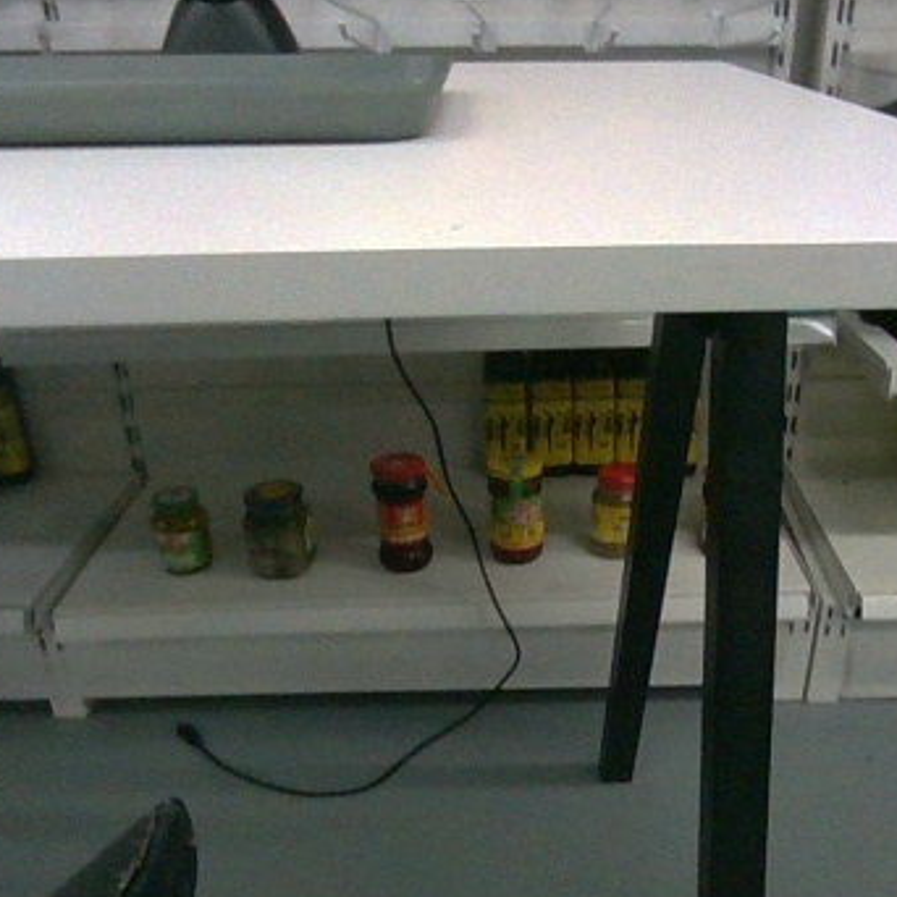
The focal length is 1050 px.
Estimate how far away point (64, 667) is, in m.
1.25
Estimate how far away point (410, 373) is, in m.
1.48
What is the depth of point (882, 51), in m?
1.29
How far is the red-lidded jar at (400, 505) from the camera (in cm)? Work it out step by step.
True size ≈ 14.5 cm
Opposite edges: (399, 454), (403, 572)
Size in pixels = √((403 - 399)² + (572 - 454)²) = 118 px
Depth = focal length × true size / size in pixels = 1050 × 14.5 / 118 = 129.0 cm
